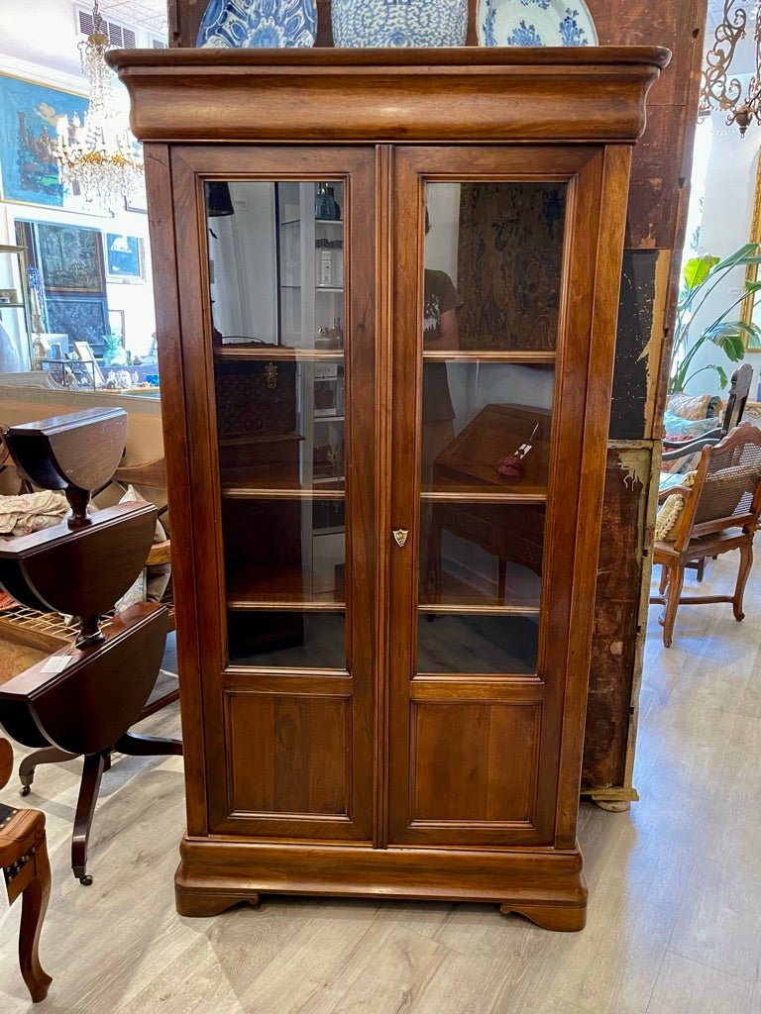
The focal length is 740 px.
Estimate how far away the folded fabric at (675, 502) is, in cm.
344.7
